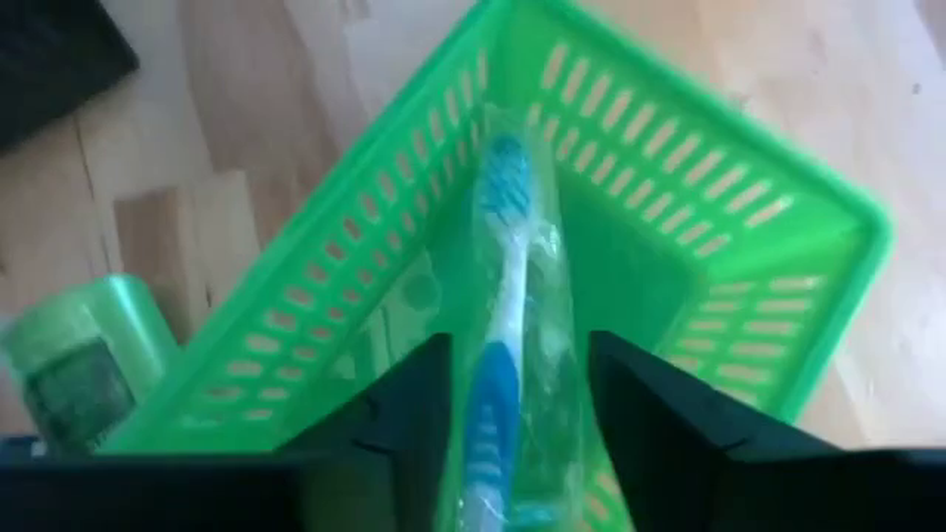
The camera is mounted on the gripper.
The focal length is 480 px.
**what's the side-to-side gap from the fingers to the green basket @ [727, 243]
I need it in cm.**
Right by 6.3 centimetres.

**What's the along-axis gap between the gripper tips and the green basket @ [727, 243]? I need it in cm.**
Approximately 4.1 centimetres.

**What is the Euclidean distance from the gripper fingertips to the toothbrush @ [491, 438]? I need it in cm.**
Approximately 2.3 centimetres.

